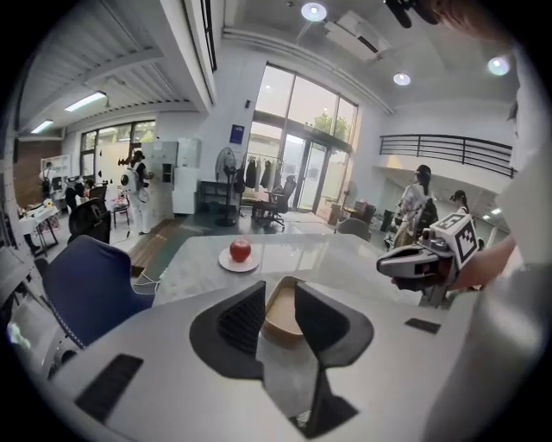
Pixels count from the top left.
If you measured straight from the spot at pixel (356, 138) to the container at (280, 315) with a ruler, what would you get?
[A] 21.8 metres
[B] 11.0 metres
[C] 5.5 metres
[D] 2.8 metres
C

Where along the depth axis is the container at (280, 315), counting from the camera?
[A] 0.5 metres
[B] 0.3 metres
B

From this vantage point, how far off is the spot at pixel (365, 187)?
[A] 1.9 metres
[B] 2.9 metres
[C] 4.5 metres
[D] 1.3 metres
C

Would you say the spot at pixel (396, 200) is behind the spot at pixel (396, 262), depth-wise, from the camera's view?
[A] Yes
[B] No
A

